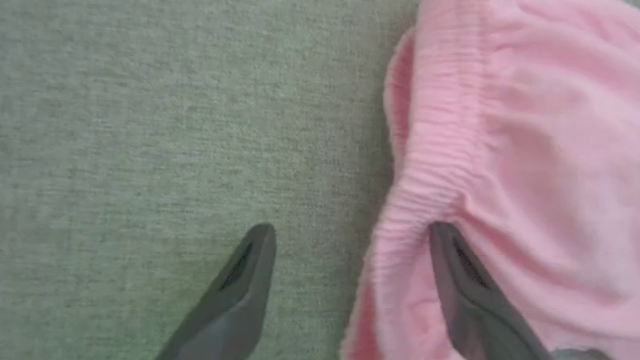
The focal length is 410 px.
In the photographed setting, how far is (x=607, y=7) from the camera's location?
5.19 inches

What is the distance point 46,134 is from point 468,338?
0.378 ft

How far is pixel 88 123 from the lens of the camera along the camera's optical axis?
0.112m

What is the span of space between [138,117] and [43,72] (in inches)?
1.09

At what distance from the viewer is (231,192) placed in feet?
0.382

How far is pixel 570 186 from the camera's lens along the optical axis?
0.098m

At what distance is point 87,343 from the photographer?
0.325 ft

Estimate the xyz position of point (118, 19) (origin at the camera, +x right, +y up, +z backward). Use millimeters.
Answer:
(-59, 47, -123)

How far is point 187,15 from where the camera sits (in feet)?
0.420

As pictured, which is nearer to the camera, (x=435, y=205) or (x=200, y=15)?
(x=435, y=205)

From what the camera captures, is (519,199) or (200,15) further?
(200,15)

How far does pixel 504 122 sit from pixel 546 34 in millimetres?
29

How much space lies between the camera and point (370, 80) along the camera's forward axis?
0.137 meters

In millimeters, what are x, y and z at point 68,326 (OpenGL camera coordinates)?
(-63, -36, -99)

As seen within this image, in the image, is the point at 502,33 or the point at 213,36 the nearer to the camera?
the point at 502,33

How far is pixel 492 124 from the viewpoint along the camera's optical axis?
103 millimetres

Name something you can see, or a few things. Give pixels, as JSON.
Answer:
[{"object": "garment", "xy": [637, 173]}]

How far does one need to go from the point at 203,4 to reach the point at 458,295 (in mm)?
113
